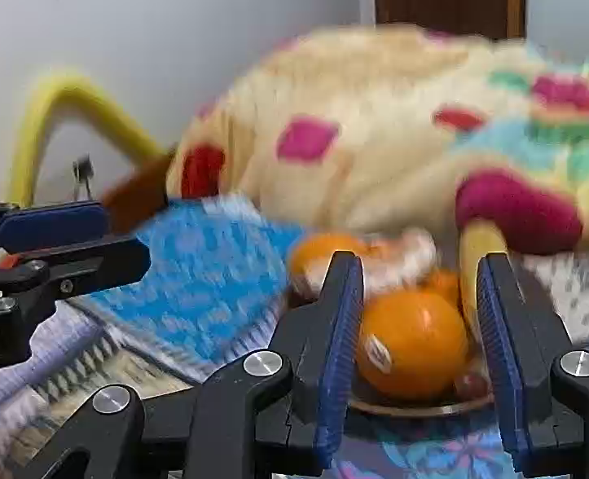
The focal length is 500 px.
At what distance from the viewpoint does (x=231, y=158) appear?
0.844 metres

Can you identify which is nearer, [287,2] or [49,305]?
[49,305]

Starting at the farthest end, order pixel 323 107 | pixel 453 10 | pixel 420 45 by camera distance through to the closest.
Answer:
1. pixel 453 10
2. pixel 420 45
3. pixel 323 107

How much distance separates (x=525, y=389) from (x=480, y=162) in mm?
540

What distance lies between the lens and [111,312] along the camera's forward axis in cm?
42.3

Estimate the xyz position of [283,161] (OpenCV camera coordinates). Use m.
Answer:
(-0.018, -0.114, 0.746)

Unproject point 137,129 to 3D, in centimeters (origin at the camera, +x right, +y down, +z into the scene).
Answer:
(-52.1, -33.2, 155.9)

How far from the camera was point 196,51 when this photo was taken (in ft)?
5.750

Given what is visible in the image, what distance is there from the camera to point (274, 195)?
0.738m

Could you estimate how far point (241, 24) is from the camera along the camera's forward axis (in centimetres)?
193.7

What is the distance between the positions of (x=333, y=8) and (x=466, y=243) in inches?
98.67

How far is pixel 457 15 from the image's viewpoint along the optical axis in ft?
8.116

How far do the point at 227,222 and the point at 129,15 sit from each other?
123.2cm

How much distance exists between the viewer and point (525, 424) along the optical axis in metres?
0.069

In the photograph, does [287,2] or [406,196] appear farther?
[287,2]

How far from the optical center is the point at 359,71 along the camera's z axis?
87.2 centimetres

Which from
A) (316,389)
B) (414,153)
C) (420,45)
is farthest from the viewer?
(420,45)

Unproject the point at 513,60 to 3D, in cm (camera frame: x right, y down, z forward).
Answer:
(45.8, -37.5, 94.5)

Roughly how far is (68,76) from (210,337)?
1.209m

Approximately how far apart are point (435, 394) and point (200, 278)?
0.249 meters

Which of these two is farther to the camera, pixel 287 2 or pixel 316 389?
pixel 287 2

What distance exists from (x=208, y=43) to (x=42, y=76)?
0.741m

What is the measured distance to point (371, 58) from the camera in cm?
91.2
